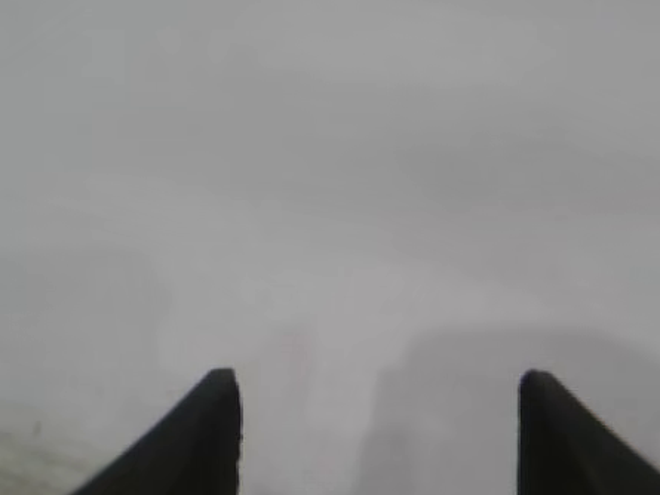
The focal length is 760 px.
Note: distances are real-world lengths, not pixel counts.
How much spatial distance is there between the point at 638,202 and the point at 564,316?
49 millimetres

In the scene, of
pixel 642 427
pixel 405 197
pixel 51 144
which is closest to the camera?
pixel 642 427

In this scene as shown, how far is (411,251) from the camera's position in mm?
285

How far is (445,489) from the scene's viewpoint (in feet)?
0.845

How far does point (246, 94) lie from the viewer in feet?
1.070

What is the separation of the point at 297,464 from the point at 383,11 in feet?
0.615

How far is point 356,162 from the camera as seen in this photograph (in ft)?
0.990

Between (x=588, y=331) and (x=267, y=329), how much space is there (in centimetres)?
11.8

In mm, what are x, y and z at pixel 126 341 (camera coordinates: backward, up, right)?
(-308, -37, -80)

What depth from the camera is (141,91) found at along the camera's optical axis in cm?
34.3

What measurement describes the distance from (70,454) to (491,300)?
0.170 meters

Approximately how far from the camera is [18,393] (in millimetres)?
314

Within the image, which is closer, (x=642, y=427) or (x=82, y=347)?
(x=642, y=427)

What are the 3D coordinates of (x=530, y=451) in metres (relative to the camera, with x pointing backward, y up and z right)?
(-0.111, -0.030, 0.029)

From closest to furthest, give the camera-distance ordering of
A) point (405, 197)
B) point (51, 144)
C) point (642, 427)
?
point (642, 427), point (405, 197), point (51, 144)

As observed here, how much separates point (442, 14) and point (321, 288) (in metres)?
0.126

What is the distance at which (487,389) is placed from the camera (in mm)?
263

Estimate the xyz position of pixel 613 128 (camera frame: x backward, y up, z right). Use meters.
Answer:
(-0.276, 0.044, 0.105)

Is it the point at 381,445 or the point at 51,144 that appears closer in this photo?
the point at 381,445

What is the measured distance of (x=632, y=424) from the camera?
9.69 inches

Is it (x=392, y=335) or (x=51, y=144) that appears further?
(x=51, y=144)

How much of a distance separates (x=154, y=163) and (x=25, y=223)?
6.2cm

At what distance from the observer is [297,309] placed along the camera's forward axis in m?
0.291
